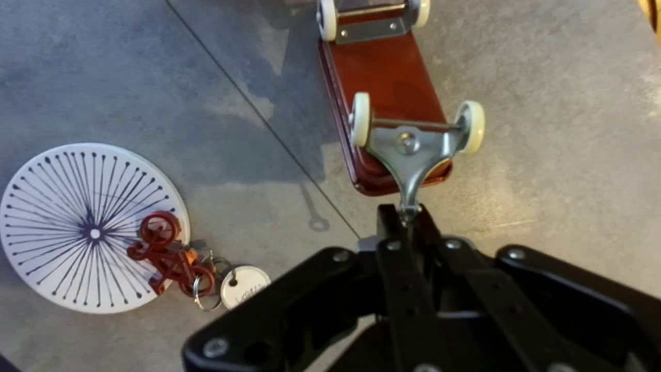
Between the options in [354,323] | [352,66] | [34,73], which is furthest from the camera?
[34,73]

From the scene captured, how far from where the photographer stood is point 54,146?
21.7 cm

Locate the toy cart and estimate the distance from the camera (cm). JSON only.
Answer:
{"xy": [387, 75], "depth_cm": 17.2}

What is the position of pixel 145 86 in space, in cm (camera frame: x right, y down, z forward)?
(-10.7, -5.8, 21.5)

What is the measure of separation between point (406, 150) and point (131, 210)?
0.534ft

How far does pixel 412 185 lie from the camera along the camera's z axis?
0.518 feet

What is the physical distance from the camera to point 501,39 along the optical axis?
0.226 meters

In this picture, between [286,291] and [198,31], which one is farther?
[198,31]

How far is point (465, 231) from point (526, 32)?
0.127 meters

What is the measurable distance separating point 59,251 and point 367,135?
0.194 m

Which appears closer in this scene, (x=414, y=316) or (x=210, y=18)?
(x=414, y=316)

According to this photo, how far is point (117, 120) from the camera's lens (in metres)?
0.217

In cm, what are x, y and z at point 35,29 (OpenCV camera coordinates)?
(-16.1, -8.6, 20.5)

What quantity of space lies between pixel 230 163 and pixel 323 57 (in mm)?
87

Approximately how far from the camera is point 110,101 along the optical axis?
0.706 feet

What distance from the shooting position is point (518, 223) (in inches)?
9.77

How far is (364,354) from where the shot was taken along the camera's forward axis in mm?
85

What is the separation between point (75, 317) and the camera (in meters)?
0.237
